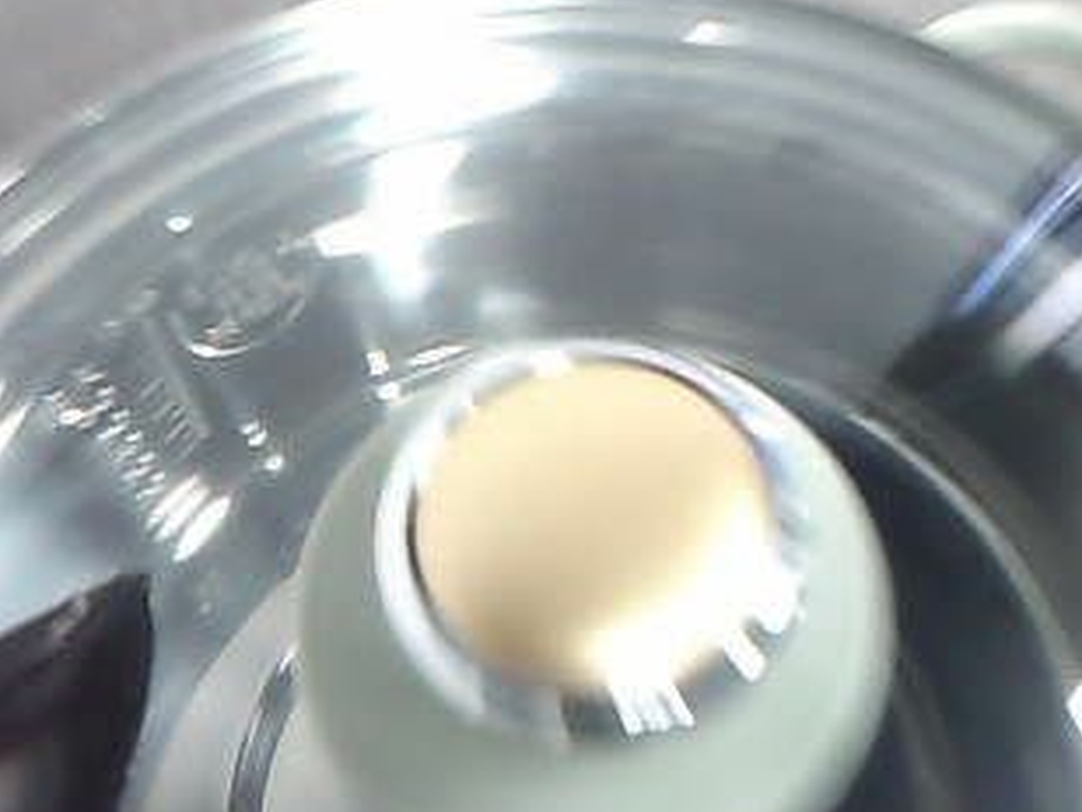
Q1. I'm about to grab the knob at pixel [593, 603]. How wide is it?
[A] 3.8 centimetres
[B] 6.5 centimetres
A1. A

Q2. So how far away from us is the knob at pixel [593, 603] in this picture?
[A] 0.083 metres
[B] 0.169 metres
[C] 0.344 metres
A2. B

